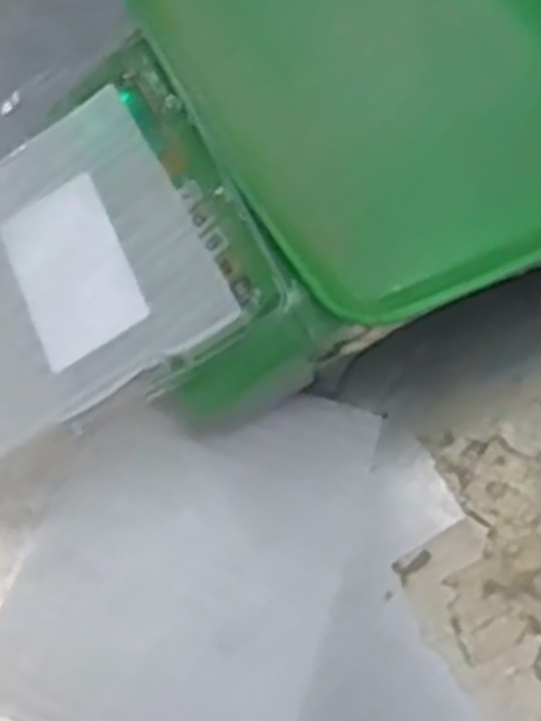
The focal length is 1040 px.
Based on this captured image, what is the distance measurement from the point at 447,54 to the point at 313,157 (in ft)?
0.391

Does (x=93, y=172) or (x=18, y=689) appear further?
(x=93, y=172)

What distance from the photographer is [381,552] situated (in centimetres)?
54.5

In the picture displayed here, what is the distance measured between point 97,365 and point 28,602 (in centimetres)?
11.8

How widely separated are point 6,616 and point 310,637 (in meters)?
0.148

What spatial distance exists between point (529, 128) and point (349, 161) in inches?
4.21

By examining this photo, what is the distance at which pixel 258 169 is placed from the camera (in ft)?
1.738

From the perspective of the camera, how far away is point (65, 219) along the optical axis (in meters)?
0.565

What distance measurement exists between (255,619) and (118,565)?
0.073 m

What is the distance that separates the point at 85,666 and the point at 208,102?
29.0 centimetres

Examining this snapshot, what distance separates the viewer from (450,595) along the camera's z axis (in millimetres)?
537

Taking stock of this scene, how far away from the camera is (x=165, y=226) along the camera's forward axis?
0.539 meters

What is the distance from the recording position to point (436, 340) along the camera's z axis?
606 mm

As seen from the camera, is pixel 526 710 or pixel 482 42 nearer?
pixel 526 710

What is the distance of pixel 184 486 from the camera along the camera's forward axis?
549 millimetres

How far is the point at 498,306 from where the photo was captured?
0.619m

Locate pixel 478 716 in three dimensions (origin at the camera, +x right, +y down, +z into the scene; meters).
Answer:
(0.099, 0.169, 0.513)

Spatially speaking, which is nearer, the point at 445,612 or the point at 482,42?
the point at 445,612

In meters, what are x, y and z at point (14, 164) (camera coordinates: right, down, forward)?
(-0.145, -0.111, 0.588)

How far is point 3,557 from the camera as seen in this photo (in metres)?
0.531

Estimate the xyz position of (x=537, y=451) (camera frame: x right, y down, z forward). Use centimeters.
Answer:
(14.6, 4.9, 57.4)
